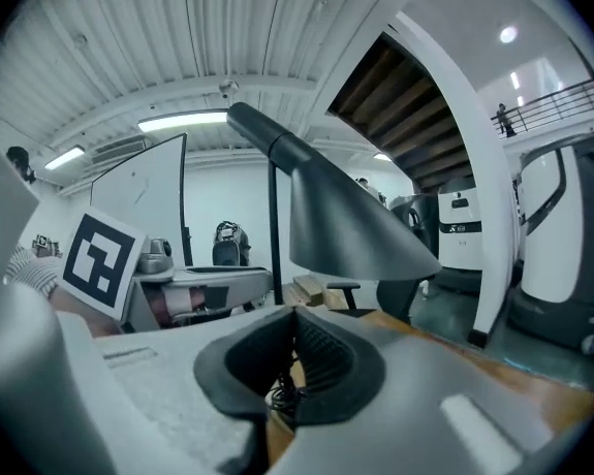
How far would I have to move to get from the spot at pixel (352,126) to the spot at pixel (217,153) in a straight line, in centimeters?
234.4 centimeters.
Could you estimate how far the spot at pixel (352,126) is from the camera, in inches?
79.0 inches.
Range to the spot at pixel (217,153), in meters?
2.401 meters.
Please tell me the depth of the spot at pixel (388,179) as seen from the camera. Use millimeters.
3954 millimeters.
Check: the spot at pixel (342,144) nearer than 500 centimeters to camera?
Yes.
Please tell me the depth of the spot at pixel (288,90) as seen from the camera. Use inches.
56.8 inches.
